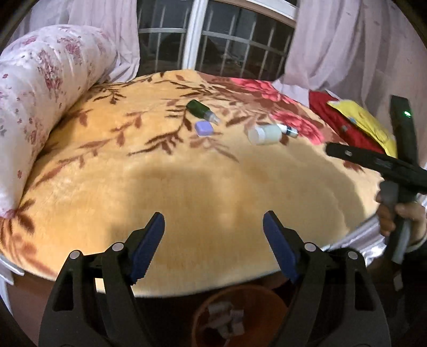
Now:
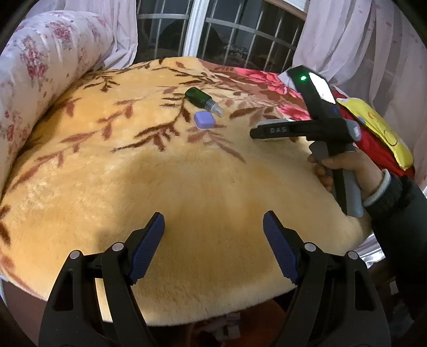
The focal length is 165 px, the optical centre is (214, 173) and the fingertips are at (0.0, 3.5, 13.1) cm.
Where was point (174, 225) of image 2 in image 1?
[179, 218]
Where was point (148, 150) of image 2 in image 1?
[158, 153]
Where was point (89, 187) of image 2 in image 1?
[111, 183]
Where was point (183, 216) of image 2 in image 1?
[187, 210]
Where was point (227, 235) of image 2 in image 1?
[225, 225]
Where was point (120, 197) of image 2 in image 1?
[137, 192]
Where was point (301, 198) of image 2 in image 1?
[291, 193]
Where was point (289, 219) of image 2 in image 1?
[281, 211]
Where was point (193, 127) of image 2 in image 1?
[194, 134]
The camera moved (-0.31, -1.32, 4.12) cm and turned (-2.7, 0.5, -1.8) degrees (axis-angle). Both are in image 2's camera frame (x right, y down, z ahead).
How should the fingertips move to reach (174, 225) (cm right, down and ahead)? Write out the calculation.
Same point in image 1: (179, 218)
Lens distortion: too large to triangulate
Depth ≈ 12.2 cm
Right of the camera ≈ -3.2 cm
Down from the camera ≈ 4.1 cm
Offset = (right, down, depth) - fingertips = (-3.2, 4.1, 12.2) - (0.0, 3.5, 13.1) = (-3.2, 0.6, -0.9) cm
Between the fingers? maybe
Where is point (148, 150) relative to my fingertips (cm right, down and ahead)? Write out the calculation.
Same point in image 1: (158, 153)
Lens distortion: small
Without the rotation = (158, 153) rotated by (2.7, -0.5, 1.8) degrees = (157, 143)
Parallax in x = 157 - 148 = 9 px, too small to triangulate
Depth ≈ 18.4 cm
Right of the camera ≈ -7.9 cm
Down from the camera ≈ -2.8 cm
Offset = (right, down, depth) - fingertips = (-7.9, -2.8, 18.4) - (0.0, 3.5, 13.1) = (-7.9, -6.3, 5.3) cm
Between the fingers? no
